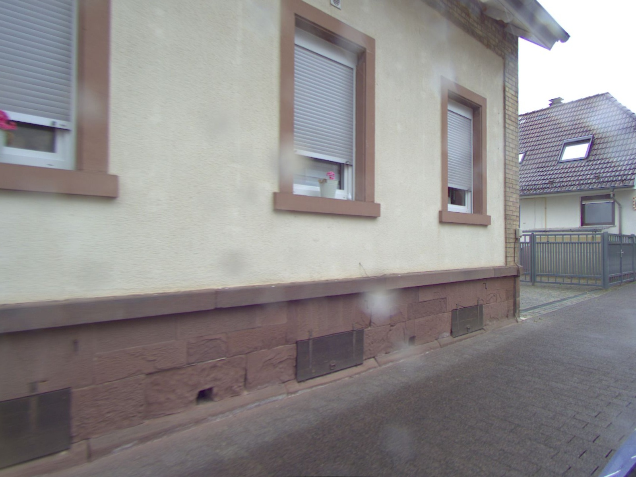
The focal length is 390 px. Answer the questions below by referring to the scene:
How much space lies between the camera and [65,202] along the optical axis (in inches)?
107

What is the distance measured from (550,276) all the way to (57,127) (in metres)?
17.1

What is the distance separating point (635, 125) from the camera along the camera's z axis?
53.9 ft

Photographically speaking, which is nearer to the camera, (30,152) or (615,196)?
(30,152)

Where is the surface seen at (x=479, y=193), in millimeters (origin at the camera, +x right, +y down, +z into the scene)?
(2673, -718, 6411)

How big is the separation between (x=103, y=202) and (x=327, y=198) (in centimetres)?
205

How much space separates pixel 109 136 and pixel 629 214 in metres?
18.5

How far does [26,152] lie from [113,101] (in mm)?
652

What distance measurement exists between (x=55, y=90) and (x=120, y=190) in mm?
770

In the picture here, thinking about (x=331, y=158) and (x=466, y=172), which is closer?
(x=331, y=158)

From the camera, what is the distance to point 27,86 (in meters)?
2.69

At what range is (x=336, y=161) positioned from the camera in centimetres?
467

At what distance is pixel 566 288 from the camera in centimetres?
1180

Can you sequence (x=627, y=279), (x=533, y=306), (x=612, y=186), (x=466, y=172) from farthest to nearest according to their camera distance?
1. (x=612, y=186)
2. (x=627, y=279)
3. (x=533, y=306)
4. (x=466, y=172)

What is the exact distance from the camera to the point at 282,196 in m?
3.76

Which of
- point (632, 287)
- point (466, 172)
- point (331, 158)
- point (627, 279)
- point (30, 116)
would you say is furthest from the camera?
point (627, 279)

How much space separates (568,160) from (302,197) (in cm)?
1830

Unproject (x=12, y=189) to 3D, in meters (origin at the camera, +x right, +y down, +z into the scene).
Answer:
(-1.91, -0.30, 2.53)

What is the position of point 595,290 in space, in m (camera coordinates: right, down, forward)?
(8.19, 1.47, 11.37)

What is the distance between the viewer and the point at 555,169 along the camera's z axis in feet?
57.9

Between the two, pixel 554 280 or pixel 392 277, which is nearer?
pixel 392 277

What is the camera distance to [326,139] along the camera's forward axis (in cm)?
436

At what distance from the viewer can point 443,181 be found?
561 centimetres
